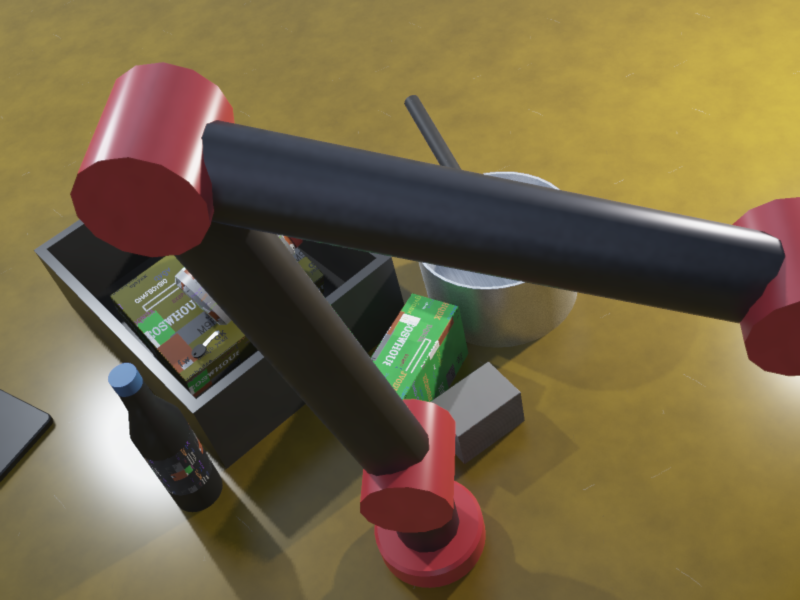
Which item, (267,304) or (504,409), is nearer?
(267,304)

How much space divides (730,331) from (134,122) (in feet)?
2.620

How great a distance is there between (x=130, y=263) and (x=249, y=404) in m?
0.393

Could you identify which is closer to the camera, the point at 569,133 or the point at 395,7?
the point at 569,133

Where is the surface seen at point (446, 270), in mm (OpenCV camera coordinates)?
(63, -40, 1290)

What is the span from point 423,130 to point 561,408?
0.425m

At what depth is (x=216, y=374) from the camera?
4.010 ft

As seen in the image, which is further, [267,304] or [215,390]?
[215,390]

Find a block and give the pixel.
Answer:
(481,410)

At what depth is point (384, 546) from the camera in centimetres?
100.7

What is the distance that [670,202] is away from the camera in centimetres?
130.4

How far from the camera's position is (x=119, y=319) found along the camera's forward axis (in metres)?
1.342

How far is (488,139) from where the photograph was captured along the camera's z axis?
4.778 feet

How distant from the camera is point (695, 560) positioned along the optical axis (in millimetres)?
974

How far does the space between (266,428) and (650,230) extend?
64.3 centimetres

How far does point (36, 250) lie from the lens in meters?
1.289

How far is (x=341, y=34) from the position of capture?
5.626ft

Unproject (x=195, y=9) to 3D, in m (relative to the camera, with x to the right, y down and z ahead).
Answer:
(-0.398, -0.565, 1.863)
